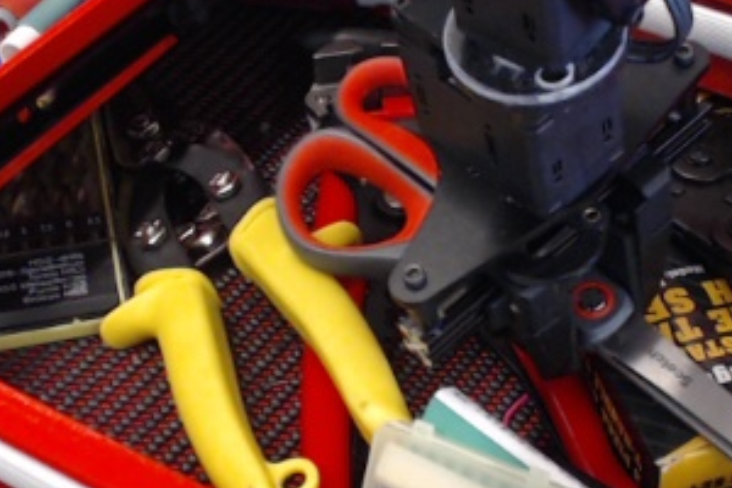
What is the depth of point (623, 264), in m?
0.395
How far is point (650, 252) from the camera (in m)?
0.384
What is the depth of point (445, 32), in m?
0.318
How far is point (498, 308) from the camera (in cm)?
36.0
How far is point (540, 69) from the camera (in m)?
0.306
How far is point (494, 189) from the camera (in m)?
0.350
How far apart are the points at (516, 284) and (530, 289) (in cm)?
0.4
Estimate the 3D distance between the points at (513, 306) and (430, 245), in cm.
2.5
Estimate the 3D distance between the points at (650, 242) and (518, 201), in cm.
4.9
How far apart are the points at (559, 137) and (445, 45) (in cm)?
3.2
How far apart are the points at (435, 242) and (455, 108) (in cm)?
3.1
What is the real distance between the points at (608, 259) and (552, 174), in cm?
7.3
